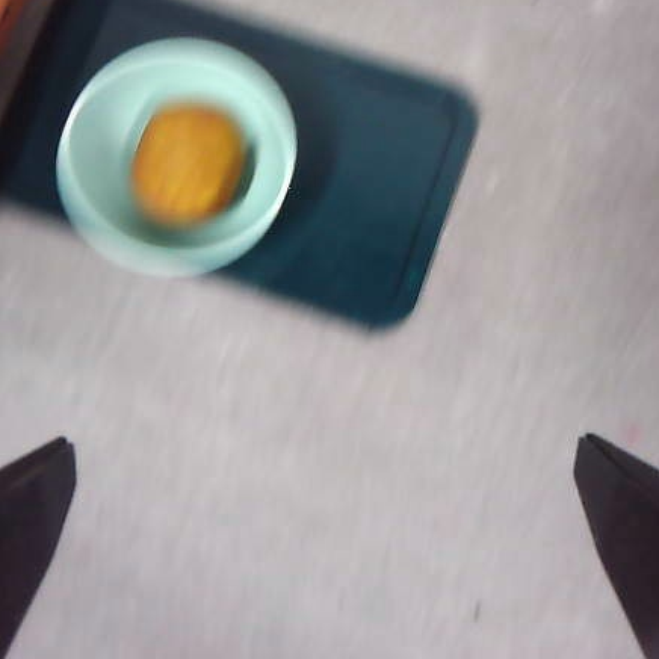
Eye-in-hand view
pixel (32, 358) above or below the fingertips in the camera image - above
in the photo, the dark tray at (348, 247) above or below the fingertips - above
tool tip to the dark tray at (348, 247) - 11.3 in
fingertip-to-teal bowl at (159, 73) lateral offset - 3.5 in left
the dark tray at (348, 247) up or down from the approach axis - down
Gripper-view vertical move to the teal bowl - up
